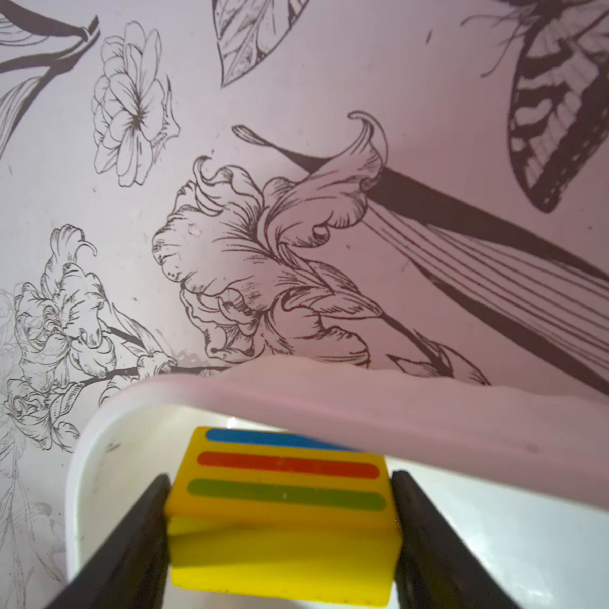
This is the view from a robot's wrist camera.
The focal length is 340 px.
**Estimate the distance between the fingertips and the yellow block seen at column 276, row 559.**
Something like 0.6 in.

